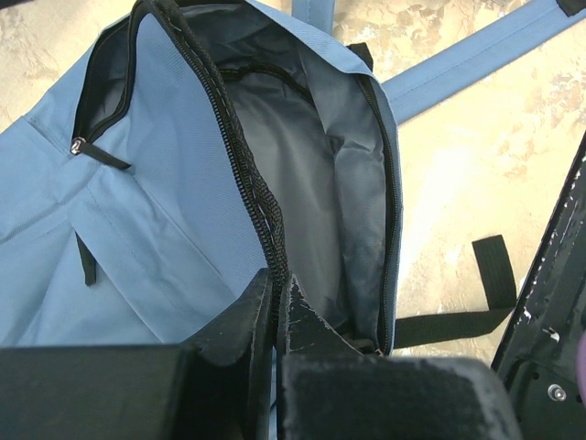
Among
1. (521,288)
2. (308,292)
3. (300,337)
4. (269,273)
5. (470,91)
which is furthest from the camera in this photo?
(470,91)

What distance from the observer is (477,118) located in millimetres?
353

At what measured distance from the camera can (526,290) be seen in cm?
32.6

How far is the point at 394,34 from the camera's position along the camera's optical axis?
0.365 m

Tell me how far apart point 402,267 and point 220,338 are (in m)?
0.274

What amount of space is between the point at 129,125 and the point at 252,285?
9.48 inches

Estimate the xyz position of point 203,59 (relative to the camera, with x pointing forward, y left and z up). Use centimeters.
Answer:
(14.3, 3.8, 6.6)

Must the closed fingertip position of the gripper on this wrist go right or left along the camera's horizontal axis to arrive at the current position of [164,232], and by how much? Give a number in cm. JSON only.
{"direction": "left", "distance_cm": 10.4}

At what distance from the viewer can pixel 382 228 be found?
254 millimetres

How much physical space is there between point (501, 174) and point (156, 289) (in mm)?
334

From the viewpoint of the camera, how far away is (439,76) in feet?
1.168

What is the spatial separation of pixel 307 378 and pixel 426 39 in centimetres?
40.9

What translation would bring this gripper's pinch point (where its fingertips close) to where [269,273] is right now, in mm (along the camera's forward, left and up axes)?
(-10, 3, 5)

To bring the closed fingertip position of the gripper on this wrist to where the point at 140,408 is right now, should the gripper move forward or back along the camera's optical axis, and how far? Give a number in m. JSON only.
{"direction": "back", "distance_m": 0.118}

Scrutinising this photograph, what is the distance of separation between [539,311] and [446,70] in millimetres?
247

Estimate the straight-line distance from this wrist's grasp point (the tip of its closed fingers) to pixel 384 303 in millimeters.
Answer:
129

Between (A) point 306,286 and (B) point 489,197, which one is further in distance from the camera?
(B) point 489,197

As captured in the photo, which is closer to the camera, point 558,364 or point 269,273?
point 269,273

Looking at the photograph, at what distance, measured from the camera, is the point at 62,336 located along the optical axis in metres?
0.287

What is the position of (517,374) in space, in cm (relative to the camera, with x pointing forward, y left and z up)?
(30.8, -19.1, -13.2)

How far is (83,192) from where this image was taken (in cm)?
30.5

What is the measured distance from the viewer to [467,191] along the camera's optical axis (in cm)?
34.2

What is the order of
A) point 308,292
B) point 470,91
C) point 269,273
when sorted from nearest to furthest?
point 269,273
point 308,292
point 470,91

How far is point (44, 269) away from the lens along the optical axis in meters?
0.307

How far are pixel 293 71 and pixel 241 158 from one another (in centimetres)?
22.6

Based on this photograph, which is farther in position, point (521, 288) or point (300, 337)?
point (521, 288)

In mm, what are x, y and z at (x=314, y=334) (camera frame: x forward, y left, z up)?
(85, -4, -26)
